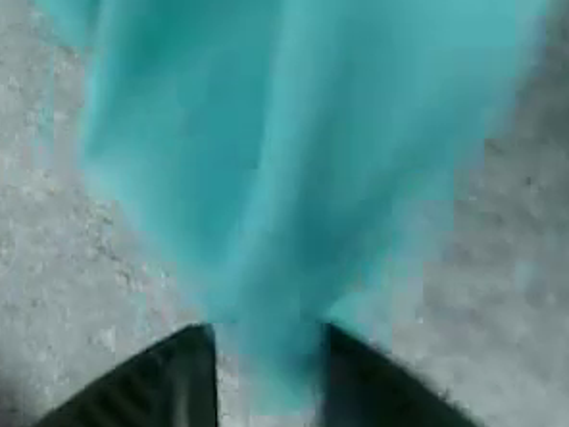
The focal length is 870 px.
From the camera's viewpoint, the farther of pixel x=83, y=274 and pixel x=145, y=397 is pixel x=83, y=274.
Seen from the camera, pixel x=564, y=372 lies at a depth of 223 mm.
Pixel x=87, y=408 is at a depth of 111 mm.
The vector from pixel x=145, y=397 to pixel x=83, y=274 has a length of 117 mm.
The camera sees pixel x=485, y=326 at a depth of 222 mm.
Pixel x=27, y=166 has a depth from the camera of 220 mm.
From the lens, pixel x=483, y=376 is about 226 mm away.
